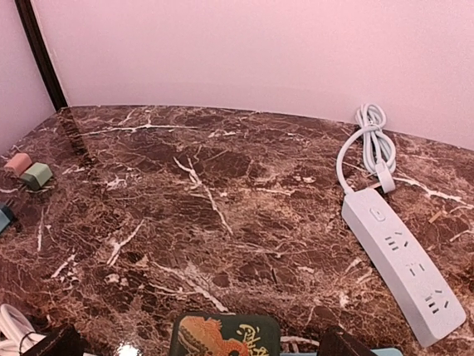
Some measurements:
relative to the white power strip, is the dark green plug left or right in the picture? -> Left
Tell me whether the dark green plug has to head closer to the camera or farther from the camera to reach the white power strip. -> Closer
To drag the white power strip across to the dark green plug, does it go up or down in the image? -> Up
